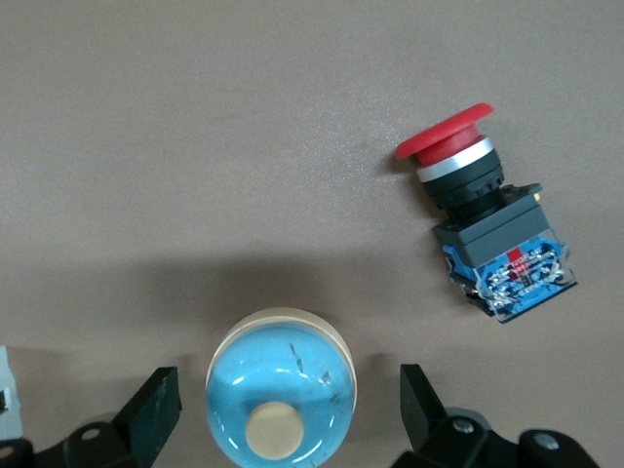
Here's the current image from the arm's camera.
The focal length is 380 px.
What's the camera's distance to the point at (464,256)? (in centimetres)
14.0

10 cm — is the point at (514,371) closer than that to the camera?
no

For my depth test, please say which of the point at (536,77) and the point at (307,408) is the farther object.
point at (536,77)

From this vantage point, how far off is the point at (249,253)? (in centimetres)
16.6

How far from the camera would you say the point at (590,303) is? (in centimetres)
16.8

